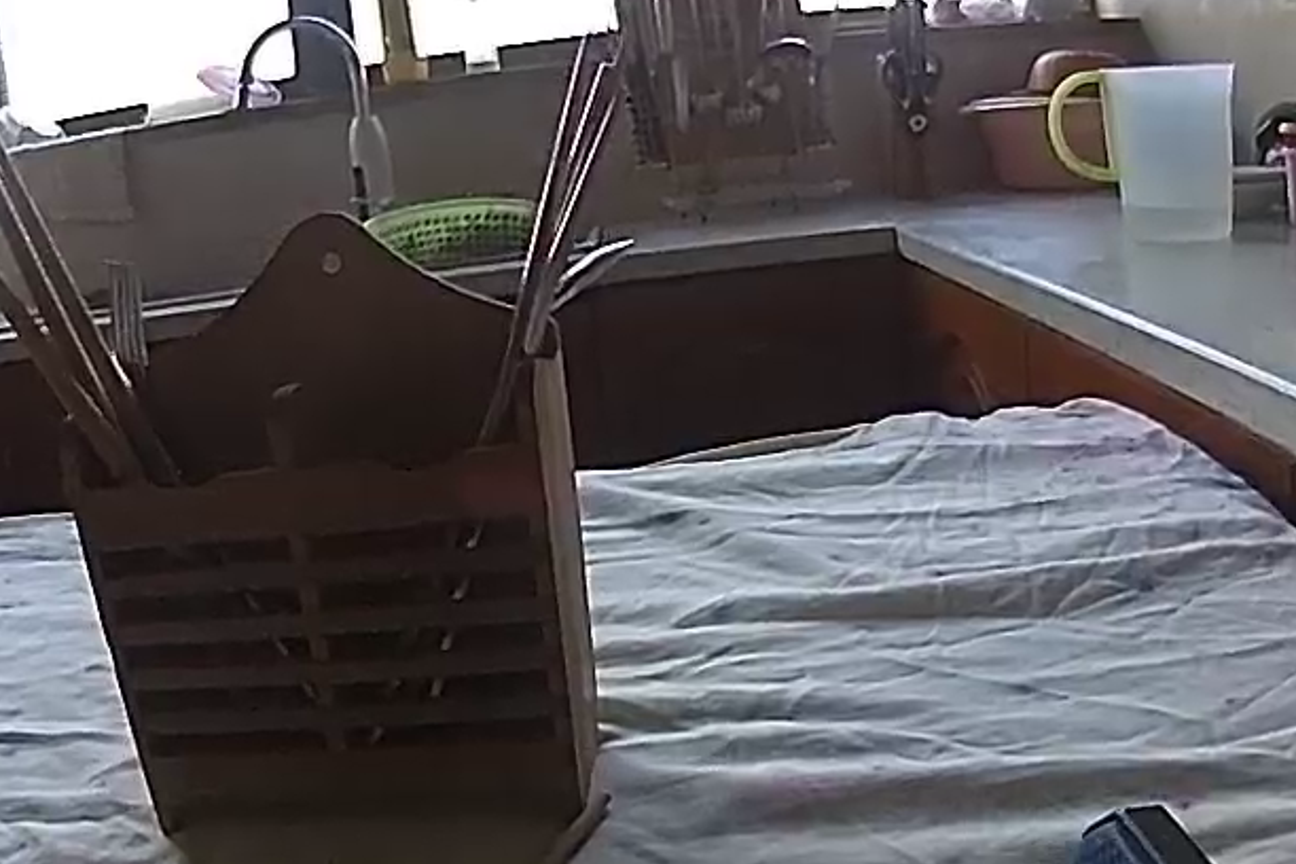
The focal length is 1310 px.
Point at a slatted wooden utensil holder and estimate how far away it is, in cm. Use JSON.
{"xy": [354, 617], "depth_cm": 38.0}
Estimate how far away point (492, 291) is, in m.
1.504
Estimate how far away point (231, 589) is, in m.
0.385
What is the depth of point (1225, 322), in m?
0.695
